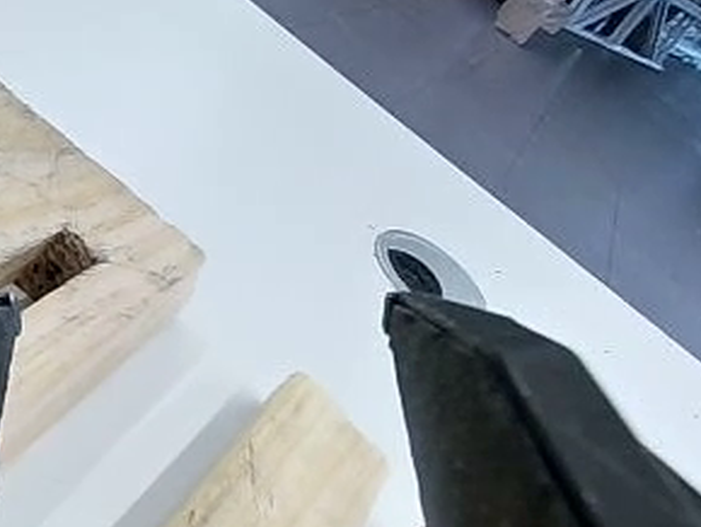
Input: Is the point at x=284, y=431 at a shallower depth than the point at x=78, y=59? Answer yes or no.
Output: Yes
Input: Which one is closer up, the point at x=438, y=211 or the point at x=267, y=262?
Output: The point at x=267, y=262 is nearer the lens.
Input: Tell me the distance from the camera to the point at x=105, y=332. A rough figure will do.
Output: Looks like 16 cm.
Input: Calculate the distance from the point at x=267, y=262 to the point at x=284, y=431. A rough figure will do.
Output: Somewhere around 10 cm.
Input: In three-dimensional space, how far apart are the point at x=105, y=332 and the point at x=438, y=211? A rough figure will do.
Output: Roughly 25 cm.
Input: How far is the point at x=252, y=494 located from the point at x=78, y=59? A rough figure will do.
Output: I'd say 21 cm.
